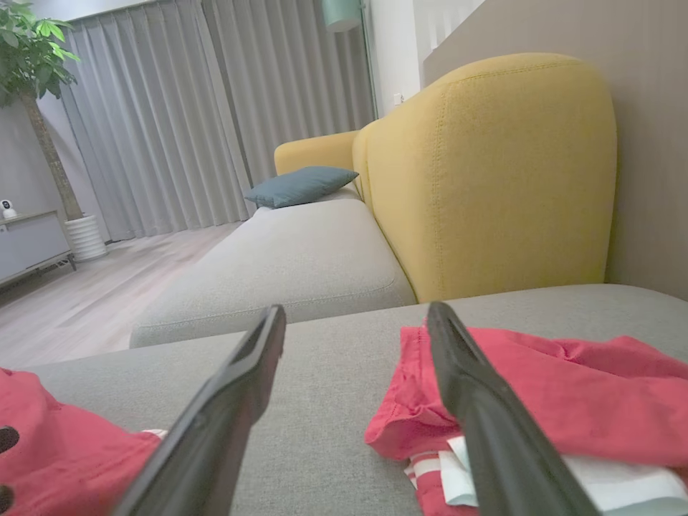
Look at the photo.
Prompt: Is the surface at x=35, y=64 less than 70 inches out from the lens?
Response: No.

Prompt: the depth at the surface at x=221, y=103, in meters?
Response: 3.568 meters.

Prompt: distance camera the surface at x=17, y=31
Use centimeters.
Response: 269.7 centimeters.

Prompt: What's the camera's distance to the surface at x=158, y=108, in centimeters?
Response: 356.0 centimeters.

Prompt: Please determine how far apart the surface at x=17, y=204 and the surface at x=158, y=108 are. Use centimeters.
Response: 149.7 centimeters.

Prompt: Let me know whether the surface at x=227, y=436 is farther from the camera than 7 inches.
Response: No.

